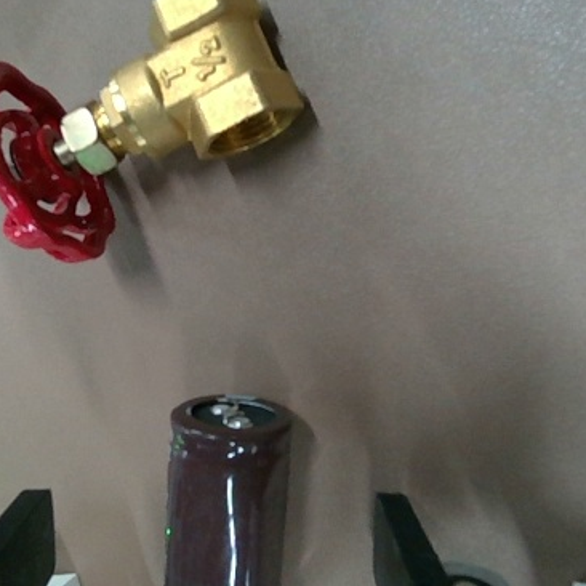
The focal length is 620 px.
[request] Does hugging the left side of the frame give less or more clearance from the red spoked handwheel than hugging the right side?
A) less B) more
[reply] A
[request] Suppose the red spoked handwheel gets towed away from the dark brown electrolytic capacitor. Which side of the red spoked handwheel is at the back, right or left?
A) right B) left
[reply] A
